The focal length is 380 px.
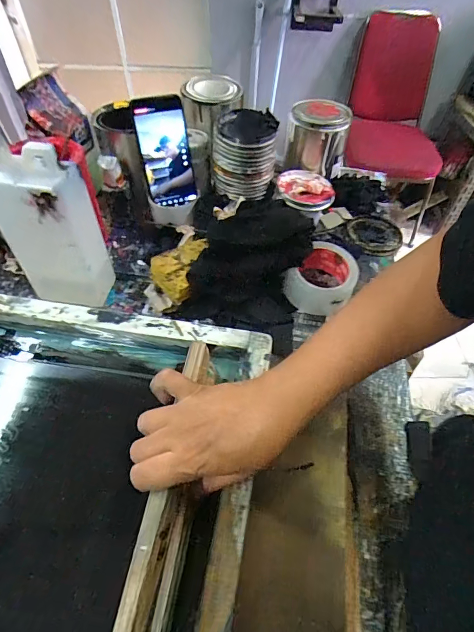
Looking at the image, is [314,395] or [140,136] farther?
[140,136]

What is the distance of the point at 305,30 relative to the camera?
1600mm

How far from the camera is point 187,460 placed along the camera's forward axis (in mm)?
311

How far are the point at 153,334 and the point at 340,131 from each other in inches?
18.06

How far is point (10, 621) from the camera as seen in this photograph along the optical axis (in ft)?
1.13

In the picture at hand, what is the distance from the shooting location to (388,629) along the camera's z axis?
33.8 cm

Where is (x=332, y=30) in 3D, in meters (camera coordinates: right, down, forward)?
(0.411, -1.236, 1.609)

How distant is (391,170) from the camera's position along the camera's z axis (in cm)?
156.3

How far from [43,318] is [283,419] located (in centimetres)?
35.3

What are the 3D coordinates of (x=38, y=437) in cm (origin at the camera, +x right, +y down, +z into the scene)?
(-22.3, 13.6, 44.7)

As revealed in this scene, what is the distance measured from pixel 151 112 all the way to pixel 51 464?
1.557ft

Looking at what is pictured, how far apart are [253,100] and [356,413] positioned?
2129 millimetres

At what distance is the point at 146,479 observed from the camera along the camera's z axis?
31.0cm

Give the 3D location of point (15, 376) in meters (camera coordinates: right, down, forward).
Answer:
(-0.270, 0.074, 0.483)

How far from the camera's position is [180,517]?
34.6 centimetres

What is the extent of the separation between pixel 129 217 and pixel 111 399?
29.7cm

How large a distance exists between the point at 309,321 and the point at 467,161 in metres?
1.82

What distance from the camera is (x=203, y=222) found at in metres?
0.58

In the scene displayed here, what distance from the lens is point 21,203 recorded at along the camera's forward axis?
1.406 ft

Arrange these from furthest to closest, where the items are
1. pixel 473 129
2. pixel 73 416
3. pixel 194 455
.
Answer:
1. pixel 473 129
2. pixel 73 416
3. pixel 194 455

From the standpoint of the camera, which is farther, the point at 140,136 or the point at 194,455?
the point at 140,136

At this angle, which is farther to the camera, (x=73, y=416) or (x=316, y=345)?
(x=73, y=416)

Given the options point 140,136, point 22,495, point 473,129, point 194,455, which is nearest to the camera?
point 194,455
